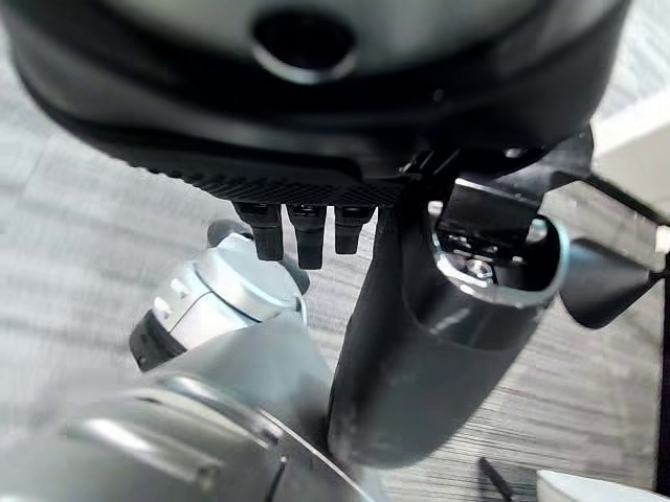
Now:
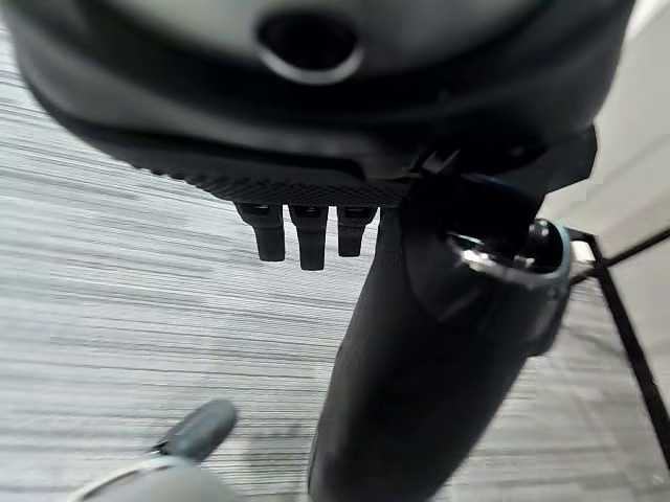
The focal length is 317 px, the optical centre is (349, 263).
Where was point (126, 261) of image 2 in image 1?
hidden
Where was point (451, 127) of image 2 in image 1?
on the gripper
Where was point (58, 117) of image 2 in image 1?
on the gripper
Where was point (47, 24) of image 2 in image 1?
on the gripper
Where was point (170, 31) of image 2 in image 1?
on the gripper
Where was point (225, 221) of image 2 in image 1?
hidden
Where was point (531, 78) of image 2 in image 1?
on the gripper
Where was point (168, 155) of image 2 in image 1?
on the gripper
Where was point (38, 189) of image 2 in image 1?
hidden
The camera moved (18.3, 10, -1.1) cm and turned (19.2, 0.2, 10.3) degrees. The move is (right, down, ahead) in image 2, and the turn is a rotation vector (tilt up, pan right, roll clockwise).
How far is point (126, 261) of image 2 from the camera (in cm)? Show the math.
In image 1: hidden, so can't triangulate
Estimated depth ≈ 56.8 cm
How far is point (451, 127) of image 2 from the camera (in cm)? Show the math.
In image 1: it moves with the camera, so can't triangulate
Estimated depth ≈ 5.2 cm
